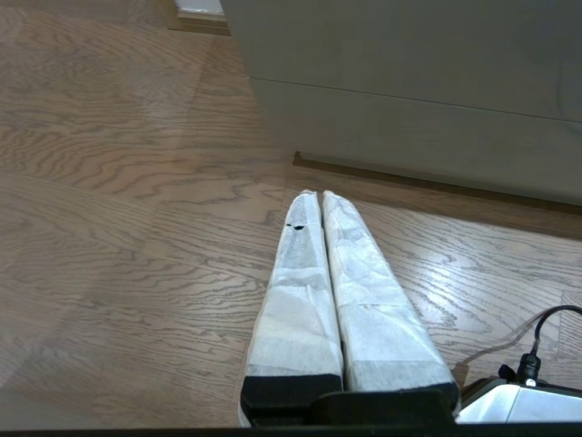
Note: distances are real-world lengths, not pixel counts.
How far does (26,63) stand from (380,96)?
3.667 feet

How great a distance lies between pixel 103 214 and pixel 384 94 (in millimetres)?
750

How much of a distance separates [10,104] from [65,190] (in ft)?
1.170

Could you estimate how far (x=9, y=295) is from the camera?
37.78 inches

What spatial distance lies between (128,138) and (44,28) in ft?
1.668

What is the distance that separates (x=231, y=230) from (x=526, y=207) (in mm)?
670

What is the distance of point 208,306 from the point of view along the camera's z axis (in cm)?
89.2

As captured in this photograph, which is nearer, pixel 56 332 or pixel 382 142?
pixel 382 142

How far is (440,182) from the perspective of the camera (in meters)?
0.918

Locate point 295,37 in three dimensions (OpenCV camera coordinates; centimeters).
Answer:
(0.6, -23.7, 51.9)

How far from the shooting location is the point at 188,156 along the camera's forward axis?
1008mm

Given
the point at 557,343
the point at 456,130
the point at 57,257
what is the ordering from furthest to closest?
the point at 57,257
the point at 557,343
the point at 456,130

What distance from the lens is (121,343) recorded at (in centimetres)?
88.9

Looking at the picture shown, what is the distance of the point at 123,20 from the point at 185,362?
3.235ft

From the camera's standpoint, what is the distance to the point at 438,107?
0.594 m

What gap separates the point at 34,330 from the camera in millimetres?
925

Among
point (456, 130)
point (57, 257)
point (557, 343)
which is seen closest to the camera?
point (456, 130)

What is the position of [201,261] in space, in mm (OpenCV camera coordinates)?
(-211, 102, 923)

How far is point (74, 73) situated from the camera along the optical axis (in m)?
1.127

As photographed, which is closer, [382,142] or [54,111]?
[382,142]

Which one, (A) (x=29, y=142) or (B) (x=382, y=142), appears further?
(A) (x=29, y=142)

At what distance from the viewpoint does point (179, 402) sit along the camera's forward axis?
2.751 feet

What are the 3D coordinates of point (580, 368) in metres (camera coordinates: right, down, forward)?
(0.574, 0.297, 0.777)
